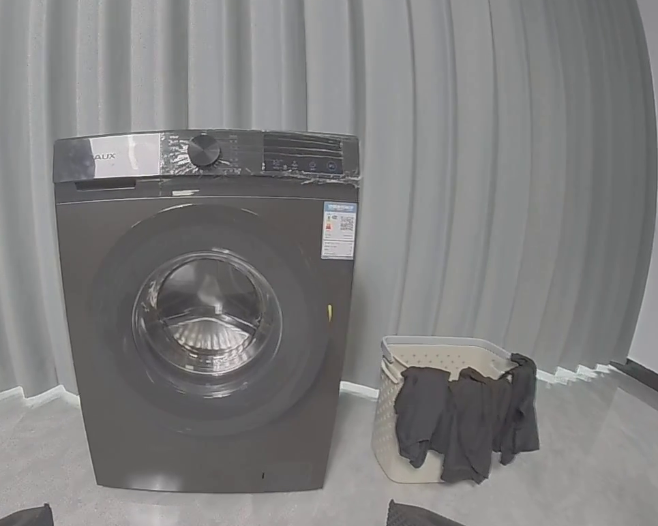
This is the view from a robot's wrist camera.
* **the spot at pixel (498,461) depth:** 105.4 centimeters.
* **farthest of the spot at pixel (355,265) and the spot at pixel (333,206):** The spot at pixel (355,265).
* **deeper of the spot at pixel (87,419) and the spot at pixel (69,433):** The spot at pixel (69,433).
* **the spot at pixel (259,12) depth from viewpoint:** 112.7 centimeters.
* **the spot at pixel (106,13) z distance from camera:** 92.8 centimeters.
